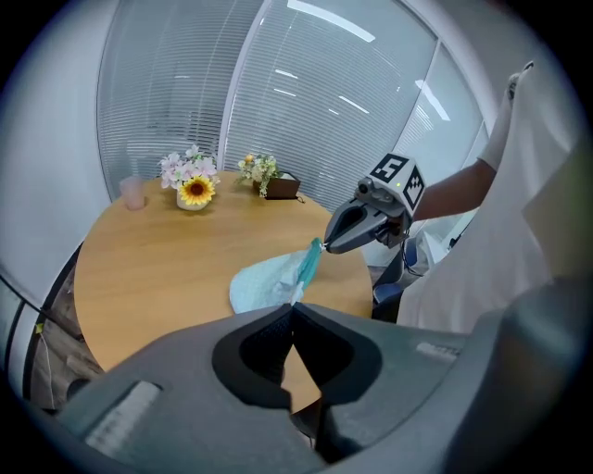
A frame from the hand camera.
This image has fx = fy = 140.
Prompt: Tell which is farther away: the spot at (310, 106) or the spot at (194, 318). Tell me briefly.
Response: It's the spot at (310, 106).

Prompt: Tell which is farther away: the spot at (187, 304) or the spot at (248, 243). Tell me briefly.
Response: It's the spot at (248, 243).

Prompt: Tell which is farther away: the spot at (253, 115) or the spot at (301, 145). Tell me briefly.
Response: It's the spot at (301, 145).

